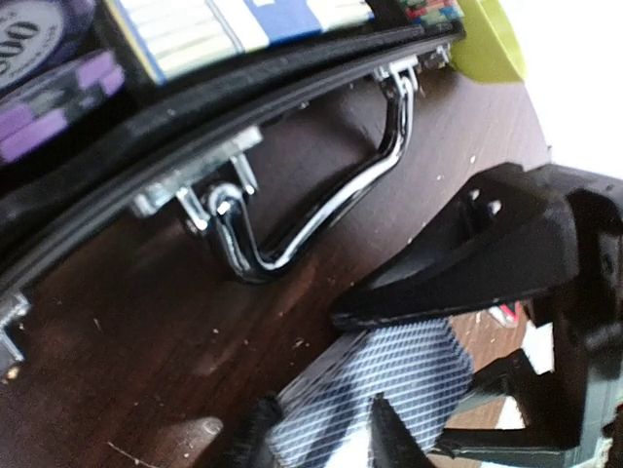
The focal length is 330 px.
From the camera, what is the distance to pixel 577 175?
82mm

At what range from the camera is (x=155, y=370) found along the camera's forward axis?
76mm

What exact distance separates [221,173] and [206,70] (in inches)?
1.05

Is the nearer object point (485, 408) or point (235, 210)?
point (235, 210)

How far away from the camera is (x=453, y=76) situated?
0.714 ft

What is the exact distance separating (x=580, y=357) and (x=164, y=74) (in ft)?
0.445

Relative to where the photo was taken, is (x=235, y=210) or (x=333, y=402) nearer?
(x=235, y=210)

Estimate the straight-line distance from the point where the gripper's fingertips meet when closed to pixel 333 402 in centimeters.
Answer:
0.4

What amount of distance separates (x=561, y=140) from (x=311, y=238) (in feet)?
2.054

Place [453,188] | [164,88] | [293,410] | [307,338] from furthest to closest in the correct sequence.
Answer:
[453,188] → [307,338] → [293,410] → [164,88]

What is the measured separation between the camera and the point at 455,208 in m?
0.112

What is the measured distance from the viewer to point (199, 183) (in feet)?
0.211

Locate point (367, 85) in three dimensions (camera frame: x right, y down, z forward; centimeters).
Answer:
(2.3, -7.7, 14.6)

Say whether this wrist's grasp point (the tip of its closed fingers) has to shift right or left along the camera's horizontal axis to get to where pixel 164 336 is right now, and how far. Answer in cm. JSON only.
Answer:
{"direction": "left", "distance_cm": 4.3}

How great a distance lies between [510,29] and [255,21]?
0.257 m

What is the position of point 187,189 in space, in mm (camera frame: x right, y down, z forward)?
(-26, -11, 60)

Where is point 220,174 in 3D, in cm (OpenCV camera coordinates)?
(-2.2, -1.5, 6.9)

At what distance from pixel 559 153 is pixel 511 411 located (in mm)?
511

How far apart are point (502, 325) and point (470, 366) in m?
0.119

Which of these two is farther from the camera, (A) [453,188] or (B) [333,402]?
(A) [453,188]

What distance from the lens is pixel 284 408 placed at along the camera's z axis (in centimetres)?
8.9

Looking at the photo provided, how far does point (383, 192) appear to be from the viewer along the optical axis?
0.469ft

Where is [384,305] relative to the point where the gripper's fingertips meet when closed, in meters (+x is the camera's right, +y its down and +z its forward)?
(0.018, -0.034, 0.000)

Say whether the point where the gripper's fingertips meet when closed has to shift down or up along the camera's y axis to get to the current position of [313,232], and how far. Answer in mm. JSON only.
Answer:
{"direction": "up", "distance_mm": 56}

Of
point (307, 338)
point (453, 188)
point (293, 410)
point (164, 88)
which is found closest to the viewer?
point (164, 88)

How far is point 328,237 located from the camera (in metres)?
0.120

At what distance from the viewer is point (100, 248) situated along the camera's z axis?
0.232ft
